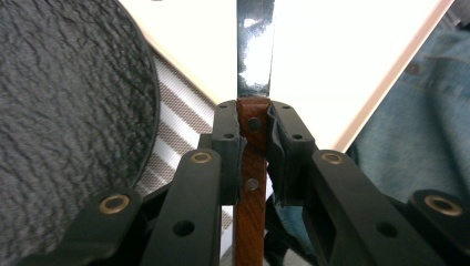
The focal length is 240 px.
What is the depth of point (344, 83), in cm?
23.1
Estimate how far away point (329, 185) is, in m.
0.07
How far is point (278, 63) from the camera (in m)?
0.21
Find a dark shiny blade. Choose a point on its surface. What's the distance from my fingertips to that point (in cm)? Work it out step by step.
Where the fingertips would meet: at (256, 137), depth ≈ 11.2 cm
Dark shiny blade: at (255, 50), depth ≈ 9.9 cm
Forward = object depth - fingertip depth = 9.9 - 11.2 = -1.3 cm
Right of the fingertips ≈ -0.1 cm
Down from the fingertips ≈ -3.6 cm
Distance = √(forward² + right² + down²) = √((-1.3)² + (-0.1)² + (-3.6)²) = 3.8 cm
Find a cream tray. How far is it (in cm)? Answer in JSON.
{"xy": [345, 50], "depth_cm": 23.3}
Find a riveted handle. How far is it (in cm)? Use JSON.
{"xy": [252, 183], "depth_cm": 10.8}
